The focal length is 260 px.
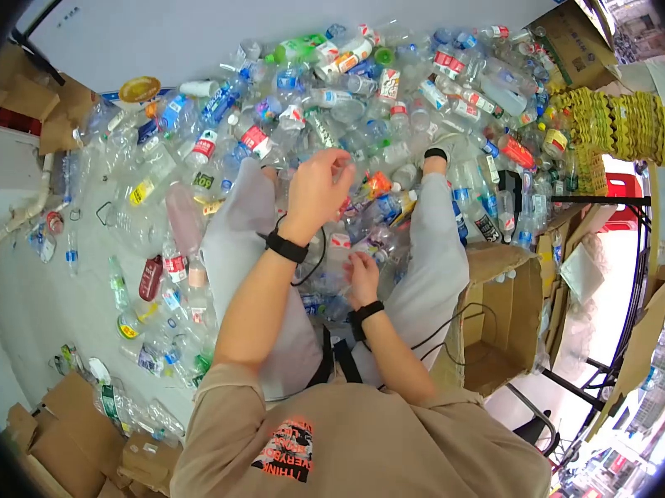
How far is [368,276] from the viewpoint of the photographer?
0.531m

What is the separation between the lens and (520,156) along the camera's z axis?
0.832 meters

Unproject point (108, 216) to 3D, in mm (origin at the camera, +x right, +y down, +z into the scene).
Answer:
(-855, -111, 687)

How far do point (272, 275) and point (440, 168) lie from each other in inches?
27.77

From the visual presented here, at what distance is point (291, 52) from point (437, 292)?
29.92 inches

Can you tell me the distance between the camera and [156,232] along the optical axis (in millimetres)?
747

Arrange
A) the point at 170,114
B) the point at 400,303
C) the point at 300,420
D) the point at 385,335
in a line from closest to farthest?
the point at 300,420
the point at 385,335
the point at 400,303
the point at 170,114

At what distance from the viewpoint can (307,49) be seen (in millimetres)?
600

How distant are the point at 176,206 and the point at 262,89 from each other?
0.478m

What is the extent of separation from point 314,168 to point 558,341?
156.8 cm

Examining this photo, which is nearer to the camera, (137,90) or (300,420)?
(300,420)

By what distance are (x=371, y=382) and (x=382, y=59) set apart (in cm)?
90.6

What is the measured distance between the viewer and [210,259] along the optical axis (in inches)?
14.23

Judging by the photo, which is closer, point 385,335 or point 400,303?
point 385,335

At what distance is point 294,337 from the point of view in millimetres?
441

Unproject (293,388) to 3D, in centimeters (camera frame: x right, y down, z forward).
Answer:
(-7.5, 26.4, 42.9)

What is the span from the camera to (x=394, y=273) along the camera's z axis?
89.4 cm

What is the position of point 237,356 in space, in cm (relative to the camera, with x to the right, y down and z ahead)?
(-13.7, 15.5, 32.5)

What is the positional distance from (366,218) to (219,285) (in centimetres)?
52.9

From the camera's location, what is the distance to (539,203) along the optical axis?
863 millimetres

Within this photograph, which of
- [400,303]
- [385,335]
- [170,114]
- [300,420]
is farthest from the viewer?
[170,114]

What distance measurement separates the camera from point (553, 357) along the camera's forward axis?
99.0 centimetres

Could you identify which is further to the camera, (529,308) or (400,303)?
(529,308)
